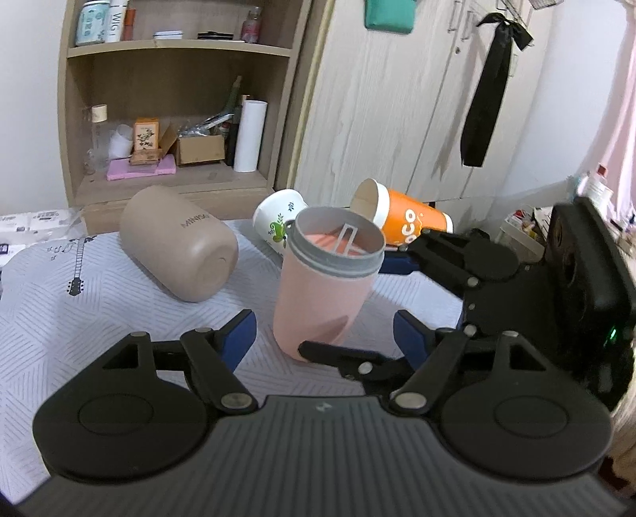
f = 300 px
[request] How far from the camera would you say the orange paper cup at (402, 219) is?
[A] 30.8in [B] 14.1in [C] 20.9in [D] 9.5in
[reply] [B]
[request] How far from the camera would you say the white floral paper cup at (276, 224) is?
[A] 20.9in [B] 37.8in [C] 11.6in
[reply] [C]
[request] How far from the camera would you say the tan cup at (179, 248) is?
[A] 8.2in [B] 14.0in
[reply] [A]
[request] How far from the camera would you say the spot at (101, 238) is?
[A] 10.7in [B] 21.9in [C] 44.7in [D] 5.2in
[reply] [A]
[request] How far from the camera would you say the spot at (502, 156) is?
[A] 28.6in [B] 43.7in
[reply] [B]
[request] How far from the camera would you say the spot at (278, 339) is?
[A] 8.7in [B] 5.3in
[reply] [A]
